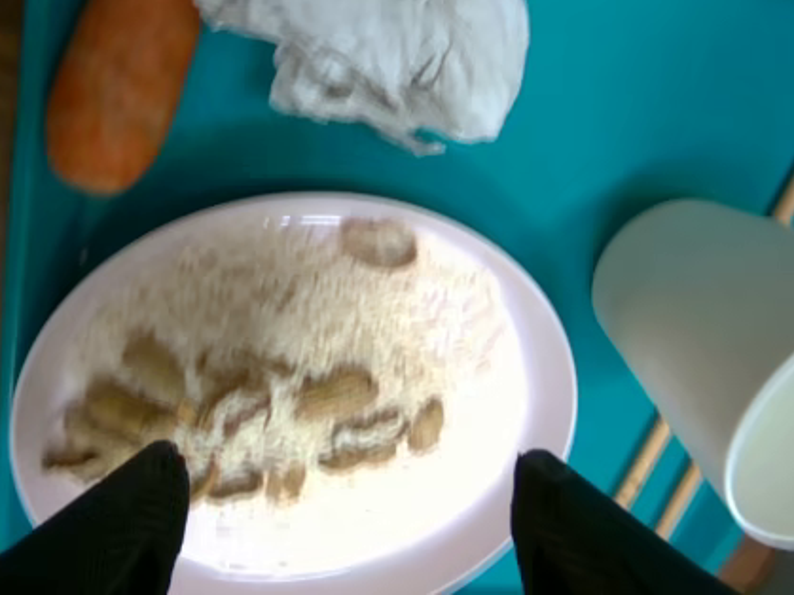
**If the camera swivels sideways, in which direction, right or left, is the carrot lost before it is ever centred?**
right

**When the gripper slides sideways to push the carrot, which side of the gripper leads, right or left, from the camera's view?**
left

